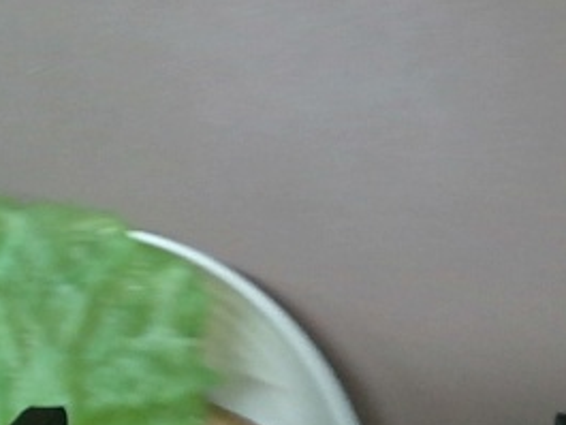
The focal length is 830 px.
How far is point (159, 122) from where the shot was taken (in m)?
0.31

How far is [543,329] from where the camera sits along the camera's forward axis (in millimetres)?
275

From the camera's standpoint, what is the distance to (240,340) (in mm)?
278

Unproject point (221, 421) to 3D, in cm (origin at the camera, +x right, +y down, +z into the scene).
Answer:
(-1.9, 6.7, 27.6)

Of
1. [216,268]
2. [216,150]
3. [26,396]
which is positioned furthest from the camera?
[216,150]

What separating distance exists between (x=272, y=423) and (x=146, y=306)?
5.9 cm

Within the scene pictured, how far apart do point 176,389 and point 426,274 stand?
0.297 ft

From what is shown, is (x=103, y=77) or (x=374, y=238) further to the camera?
(x=103, y=77)

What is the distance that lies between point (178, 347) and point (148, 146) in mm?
82

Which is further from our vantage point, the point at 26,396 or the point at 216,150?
the point at 216,150

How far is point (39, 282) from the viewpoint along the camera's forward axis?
260 millimetres

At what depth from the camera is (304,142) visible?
296 mm

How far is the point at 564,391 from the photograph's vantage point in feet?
0.89

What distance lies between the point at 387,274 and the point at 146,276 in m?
0.08

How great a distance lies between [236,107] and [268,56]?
0.02 metres

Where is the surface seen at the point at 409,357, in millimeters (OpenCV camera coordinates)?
(44, 49, 285)

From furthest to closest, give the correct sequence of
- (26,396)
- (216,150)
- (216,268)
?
(216,150), (216,268), (26,396)

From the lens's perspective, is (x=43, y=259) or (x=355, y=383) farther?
(x=355, y=383)

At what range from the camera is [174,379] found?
259 millimetres

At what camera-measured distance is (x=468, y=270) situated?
0.924 ft

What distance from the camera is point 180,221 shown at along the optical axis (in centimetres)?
30.6

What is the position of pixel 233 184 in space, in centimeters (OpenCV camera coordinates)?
(-1.7, -1.0, 30.1)

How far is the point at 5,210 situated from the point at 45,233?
15mm
